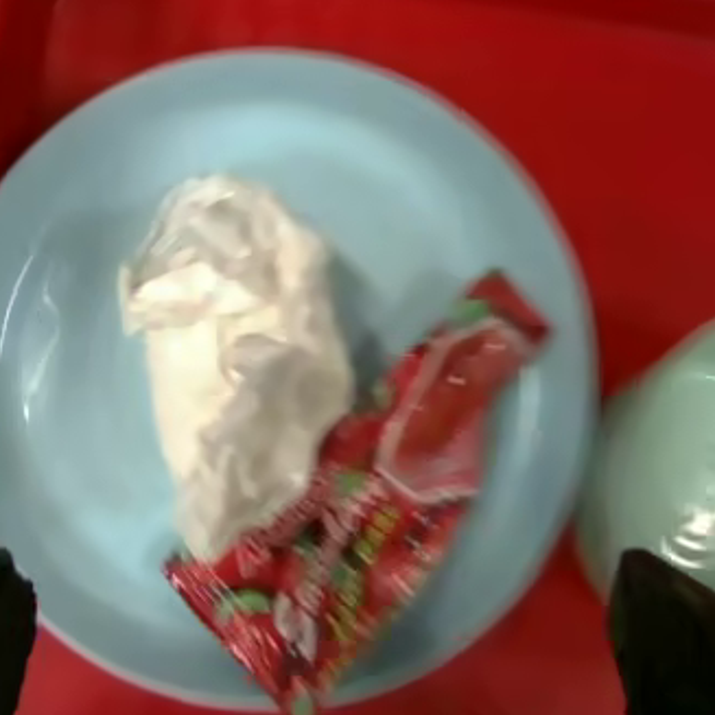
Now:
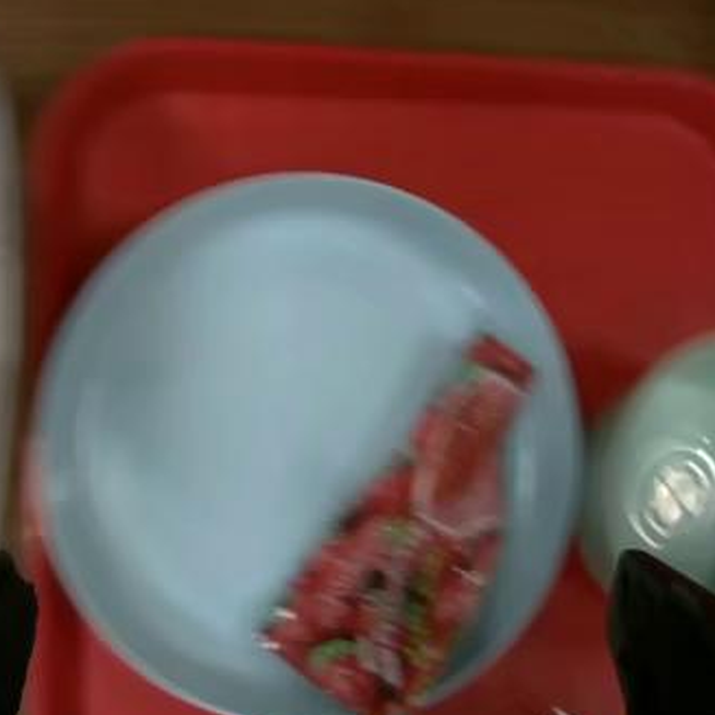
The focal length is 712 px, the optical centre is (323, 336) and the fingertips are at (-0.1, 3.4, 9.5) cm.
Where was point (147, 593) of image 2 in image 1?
[45, 506]
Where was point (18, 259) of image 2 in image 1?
out of view
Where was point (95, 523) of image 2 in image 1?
[2, 427]
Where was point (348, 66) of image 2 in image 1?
out of view
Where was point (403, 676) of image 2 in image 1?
[317, 649]
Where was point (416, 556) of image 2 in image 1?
[364, 514]
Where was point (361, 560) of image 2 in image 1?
[300, 507]
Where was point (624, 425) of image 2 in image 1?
[647, 404]
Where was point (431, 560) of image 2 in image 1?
[380, 523]
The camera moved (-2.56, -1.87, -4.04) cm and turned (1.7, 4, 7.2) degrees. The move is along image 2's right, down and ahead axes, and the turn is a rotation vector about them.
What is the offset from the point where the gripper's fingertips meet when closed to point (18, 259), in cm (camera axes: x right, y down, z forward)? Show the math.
In image 1: out of view, so can't triangulate
Depth by eye ≈ 24.2 cm
Right of the camera = (x - centre x) × depth / focal length = (18 - 323) × 24.2 / 712 = -10.4 cm
Down from the camera = (y - centre y) × depth / focal length = (259 - 336) × 24.2 / 712 = -2.6 cm
From the fingertips = (right, down, depth) - fingertips = (-10.4, -2.6, 24.2) - (-0.1, 3.4, 9.5) = (-10.3, -6.0, 14.7) cm
Between the fingers? no
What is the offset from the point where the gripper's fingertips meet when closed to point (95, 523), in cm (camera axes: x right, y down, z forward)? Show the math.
In image 1: (2, 427)
Lens distortion: small
Corrected for the turn = (2, 427) rotated by (-1.7, -4, -7.2) degrees = (-46, 496)
Disparity in x = -46 - 95 = -141 px
Pixels from centre = -46 - 323 = -369 px
Depth = (focal length × move right - pixels from centre × move ahead) / disparity = (712 × (-2.56) - (-369) × (-4.04)) / (-141) = (-1822.72 - 1490.76) / (-141) = -3313.48 / (-141) = 23.5 cm
Right of the camera = (x - centre x) × depth / focal length = (95 - 323) × 23.5 / 712 = -7.5 cm
Down from the camera = (y - centre y) × depth / focal length = (523 - 336) × 23.5 / 712 = 6.2 cm
From the fingertips = (right, down, depth) - fingertips = (-7.5, 6.2, 23.5) - (-0.1, 3.4, 9.5) = (-7.4, 2.8, 14.0) cm
Between the fingers? no
